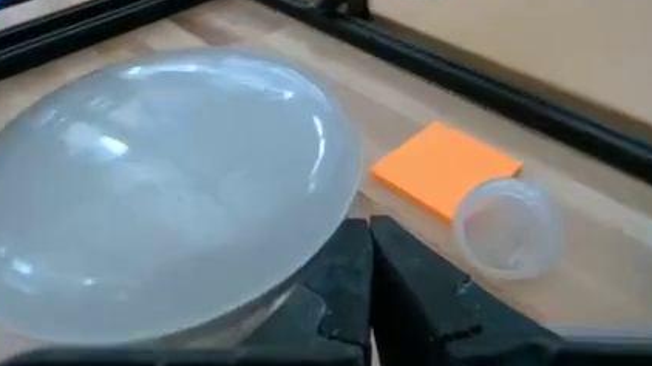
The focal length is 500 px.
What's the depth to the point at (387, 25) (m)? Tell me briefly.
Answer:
Seen from the camera, the point at (387, 25) lies at a depth of 0.552 meters.
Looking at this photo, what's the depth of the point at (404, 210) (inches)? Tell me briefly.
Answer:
The camera is separated from the point at (404, 210) by 13.0 inches.
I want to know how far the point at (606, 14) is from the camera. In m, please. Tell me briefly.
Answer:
The camera sees the point at (606, 14) at a depth of 0.531 meters.
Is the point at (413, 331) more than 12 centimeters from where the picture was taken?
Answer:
no
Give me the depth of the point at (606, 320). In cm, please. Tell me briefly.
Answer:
The range from the camera to the point at (606, 320) is 26.5 centimeters.
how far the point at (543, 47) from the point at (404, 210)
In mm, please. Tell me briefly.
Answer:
Measured in 3D, the distance from the point at (543, 47) to the point at (404, 210) is 269 millimeters.
